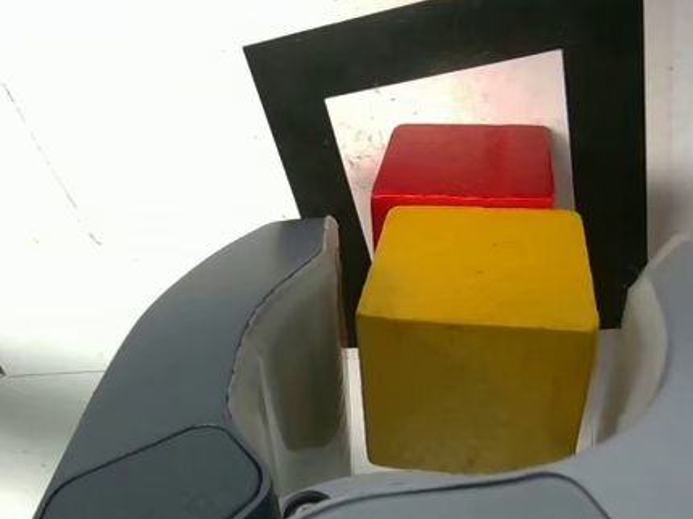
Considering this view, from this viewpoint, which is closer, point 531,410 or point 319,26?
point 531,410

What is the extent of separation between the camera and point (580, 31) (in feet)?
0.495

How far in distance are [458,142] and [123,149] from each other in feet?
0.340

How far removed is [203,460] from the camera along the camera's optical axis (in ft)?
0.230

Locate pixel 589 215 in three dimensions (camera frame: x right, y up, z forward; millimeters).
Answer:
(67, 12, 176)

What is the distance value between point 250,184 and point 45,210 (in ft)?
0.256

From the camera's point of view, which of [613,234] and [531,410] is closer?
[531,410]

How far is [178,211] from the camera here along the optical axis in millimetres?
204

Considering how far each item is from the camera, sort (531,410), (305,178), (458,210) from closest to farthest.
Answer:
(531,410) → (458,210) → (305,178)

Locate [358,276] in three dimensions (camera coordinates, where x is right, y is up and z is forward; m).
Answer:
(0.004, -0.006, 0.203)

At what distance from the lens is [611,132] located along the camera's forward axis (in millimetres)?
163

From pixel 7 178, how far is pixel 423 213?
152 mm

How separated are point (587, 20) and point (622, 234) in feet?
0.197

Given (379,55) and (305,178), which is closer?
(379,55)

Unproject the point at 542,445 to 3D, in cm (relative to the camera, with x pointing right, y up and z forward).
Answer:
(3.6, -3.5, 11.6)

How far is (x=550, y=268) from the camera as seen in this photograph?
118 mm

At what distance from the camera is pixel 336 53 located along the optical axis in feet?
0.543

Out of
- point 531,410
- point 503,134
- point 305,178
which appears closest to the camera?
point 531,410

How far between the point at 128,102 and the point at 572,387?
14.6 cm

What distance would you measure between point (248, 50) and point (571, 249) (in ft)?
0.327

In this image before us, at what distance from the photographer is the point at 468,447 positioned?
119mm

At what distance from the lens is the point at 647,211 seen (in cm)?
17.2

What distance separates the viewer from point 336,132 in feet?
0.583
